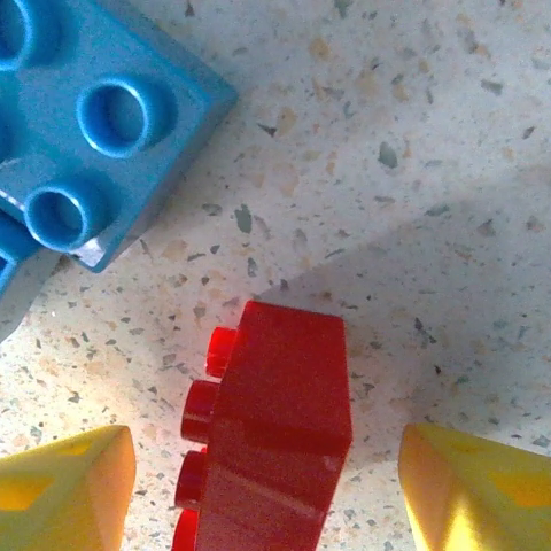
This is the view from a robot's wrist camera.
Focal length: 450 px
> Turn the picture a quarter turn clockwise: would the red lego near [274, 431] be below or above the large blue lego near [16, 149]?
below
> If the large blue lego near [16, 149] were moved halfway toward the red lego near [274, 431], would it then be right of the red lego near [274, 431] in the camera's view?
no
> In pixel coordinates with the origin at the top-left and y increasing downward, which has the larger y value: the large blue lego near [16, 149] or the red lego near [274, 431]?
the red lego
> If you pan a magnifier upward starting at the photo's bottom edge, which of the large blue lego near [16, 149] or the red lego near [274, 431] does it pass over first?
the red lego
